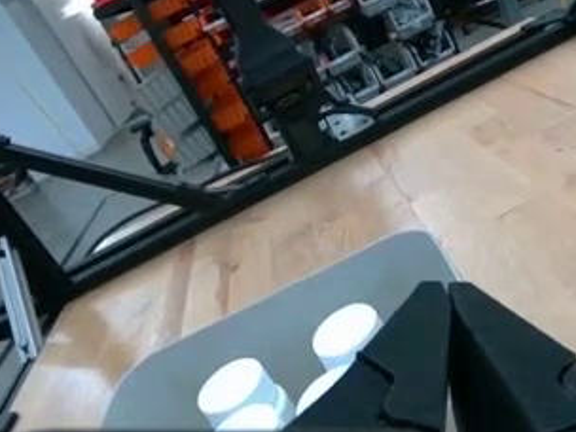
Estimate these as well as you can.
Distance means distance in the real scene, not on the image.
The estimated distance from pixel (179, 163) to pixel (482, 423) is 332.8 cm.
Pixel (525, 52) lies at roughly 72.9 cm from the camera.
The distance from the camera to pixel (108, 82) is 553.6 cm.
Pixel (533, 99) and pixel (525, 52) sit about 14.1 cm from each other.
In the real scene, pixel (245, 14) and pixel (108, 347) are separated by 38.1 cm, point to point.
The camera is separated from pixel (108, 347) by 62.7 cm.
In this image, the depth of pixel (533, 99) is roughly 62.0 cm.
Of pixel (245, 14) and pixel (179, 163), the one sitting further away is pixel (179, 163).
